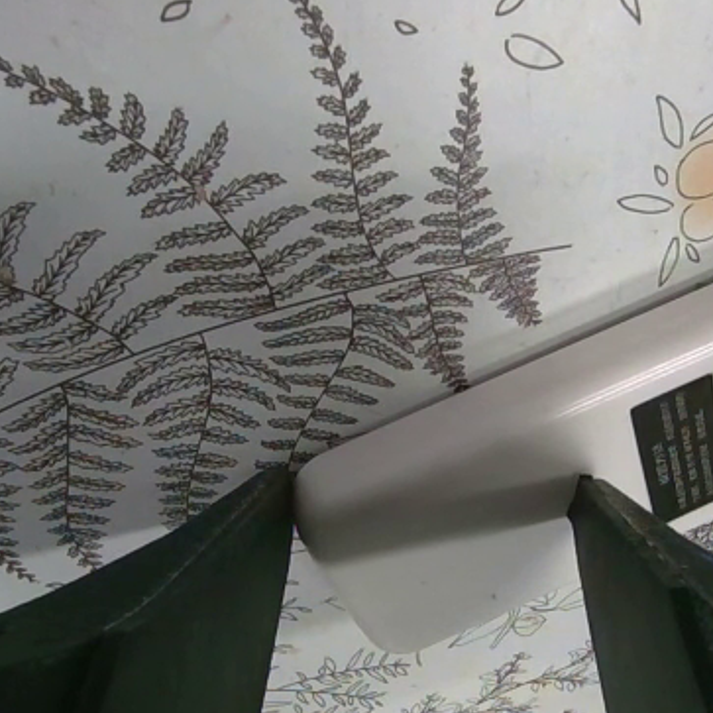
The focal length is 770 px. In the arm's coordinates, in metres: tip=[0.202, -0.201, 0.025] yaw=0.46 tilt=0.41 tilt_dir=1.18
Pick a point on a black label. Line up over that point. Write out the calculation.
Black label: pixel (676, 423)
Spot straight below the gripper: (433, 492)
Offset right in the picture ≈ 0.046 m
Offset up in the picture ≈ 0.013 m
Picture right, in the arm's axes = (cos(yaw), sin(yaw)) = (cos(0.46), sin(0.46)) = (0.896, 0.444)
Picture up, in the arm's axes = (-sin(yaw), cos(yaw)) = (-0.444, 0.896)
Move = offset right × picture right + offset up × picture up = 0.046 × (0.896, 0.444) + 0.013 × (-0.444, 0.896) = (0.035, 0.032) m
Target = tip + move = (0.202, -0.201) + (0.035, 0.032) = (0.237, -0.169) m
Length of the move = √(0.035² + 0.032²) = 0.047 m
Lined up already (within 0.02 m)? 0.047 ≥ 0.02, so no
